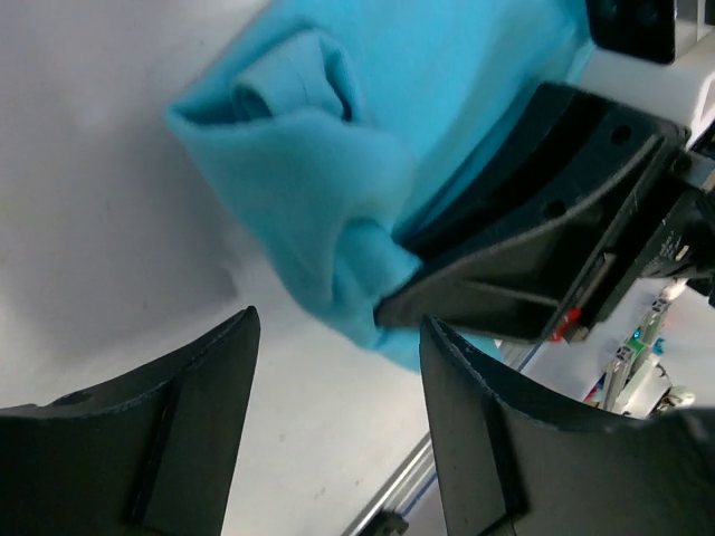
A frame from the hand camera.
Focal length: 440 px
### So how far away from us is the point at (192, 120) in this picture?
From where the picture was taken, the point at (192, 120) is about 0.112 meters away.

### What's the camera-distance offset of the point at (570, 287) beyond the point at (257, 105)?
From the camera, the point at (570, 287) is more distant than the point at (257, 105) by 0.062 meters.

### what depth is the point at (137, 287) at
The camera sees the point at (137, 287) at a depth of 0.132 meters.

